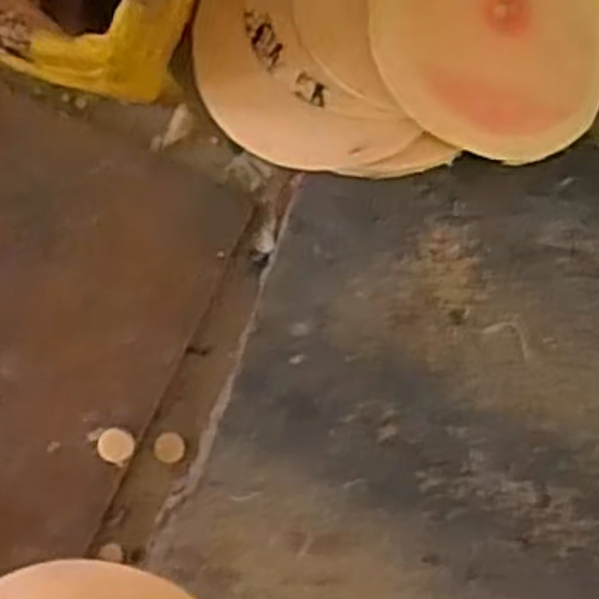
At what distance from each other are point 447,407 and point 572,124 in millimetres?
122

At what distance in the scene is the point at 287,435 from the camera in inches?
15.52

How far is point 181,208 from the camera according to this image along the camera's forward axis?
0.40 metres

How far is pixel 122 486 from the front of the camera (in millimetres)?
400

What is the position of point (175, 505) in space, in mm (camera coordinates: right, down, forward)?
(-50, 84, 395)

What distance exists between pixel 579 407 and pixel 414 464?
69 mm

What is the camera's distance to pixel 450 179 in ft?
1.29

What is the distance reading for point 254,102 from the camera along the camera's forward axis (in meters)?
0.38

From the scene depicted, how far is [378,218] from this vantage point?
0.39m

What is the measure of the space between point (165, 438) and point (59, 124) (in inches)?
5.40

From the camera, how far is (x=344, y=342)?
395mm

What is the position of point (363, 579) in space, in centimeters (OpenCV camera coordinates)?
(2.6, 11.4, 39.5)

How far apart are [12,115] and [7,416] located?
124mm

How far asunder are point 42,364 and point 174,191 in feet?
0.29

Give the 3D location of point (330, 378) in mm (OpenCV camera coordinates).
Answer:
(12, 32, 395)

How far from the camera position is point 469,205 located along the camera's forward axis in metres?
0.39

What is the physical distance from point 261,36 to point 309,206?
0.224 feet

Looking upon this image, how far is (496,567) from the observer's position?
15.49 inches
